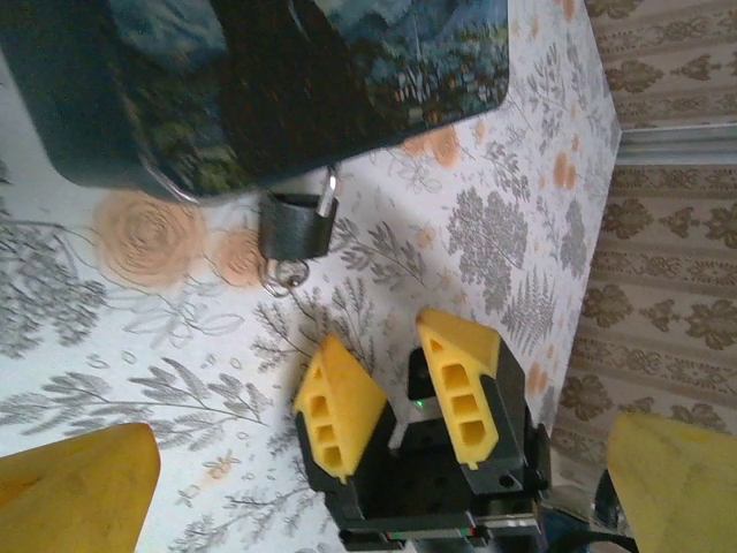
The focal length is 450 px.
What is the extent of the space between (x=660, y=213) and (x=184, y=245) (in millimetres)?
714

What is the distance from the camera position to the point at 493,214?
0.382 metres

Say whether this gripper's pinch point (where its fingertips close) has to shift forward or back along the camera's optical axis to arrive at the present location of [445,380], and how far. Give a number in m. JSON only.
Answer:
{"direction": "forward", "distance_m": 0.089}

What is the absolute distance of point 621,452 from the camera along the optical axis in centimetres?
8.9

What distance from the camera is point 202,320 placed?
18.7cm

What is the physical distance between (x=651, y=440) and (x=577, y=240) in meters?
0.552

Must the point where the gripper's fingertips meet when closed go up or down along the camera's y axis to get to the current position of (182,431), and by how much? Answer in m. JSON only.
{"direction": "down", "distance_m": 0.030}

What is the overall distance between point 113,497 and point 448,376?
0.130 metres

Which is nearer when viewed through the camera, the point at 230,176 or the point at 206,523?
the point at 230,176

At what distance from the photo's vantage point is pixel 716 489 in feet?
0.213

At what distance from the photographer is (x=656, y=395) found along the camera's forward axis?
60.6cm

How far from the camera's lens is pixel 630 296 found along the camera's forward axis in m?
0.662

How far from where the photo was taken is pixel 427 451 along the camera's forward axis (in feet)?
0.754

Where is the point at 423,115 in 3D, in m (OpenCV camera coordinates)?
(0.018, -0.057, 0.158)

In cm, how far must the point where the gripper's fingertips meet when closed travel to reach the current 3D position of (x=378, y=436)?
14.8

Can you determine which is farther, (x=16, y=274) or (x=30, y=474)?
(x=16, y=274)

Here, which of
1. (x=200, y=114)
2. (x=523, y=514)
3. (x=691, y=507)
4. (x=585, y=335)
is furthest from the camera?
(x=585, y=335)

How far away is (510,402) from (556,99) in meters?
0.384

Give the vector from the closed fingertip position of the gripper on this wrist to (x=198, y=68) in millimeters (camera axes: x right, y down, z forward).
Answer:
(-39, -79, 1)

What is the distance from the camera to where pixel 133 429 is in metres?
0.087

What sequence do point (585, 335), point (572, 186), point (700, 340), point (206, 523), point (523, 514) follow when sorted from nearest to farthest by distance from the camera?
1. point (523, 514)
2. point (206, 523)
3. point (572, 186)
4. point (700, 340)
5. point (585, 335)

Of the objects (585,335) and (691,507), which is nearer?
(691,507)

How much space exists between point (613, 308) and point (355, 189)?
571mm

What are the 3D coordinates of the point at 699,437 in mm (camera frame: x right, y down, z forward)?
(57, 28, 78)

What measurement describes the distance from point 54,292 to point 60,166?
0.133 ft

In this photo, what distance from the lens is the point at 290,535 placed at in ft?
0.810

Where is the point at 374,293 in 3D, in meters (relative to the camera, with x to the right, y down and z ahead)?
(0.001, 0.010, 0.273)
